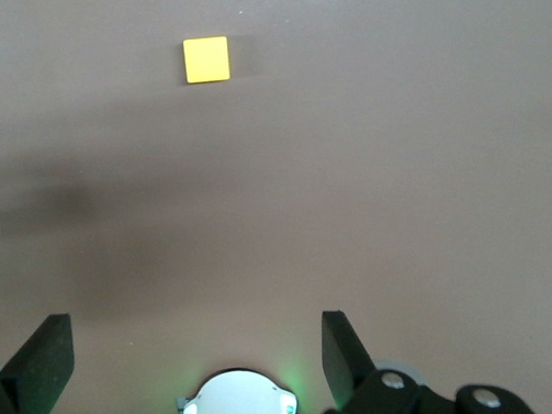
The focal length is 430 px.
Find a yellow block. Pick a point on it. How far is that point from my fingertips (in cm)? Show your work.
Where the fingertips would meet: at (197, 318), depth ≈ 16.4 cm
Yellow block: at (206, 60), depth ≈ 51.0 cm
Ahead = object depth - fingertip depth = 51.0 - 16.4 = 34.6 cm
Right of the fingertips ≈ -1.2 cm
Down from the fingertips ≈ -18.4 cm
Distance = √(ahead² + right² + down²) = √(34.6² + (-1.2)² + (-18.4)²) = 39.2 cm
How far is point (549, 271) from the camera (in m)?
0.634
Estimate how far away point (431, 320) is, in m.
0.666
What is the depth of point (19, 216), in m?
0.622
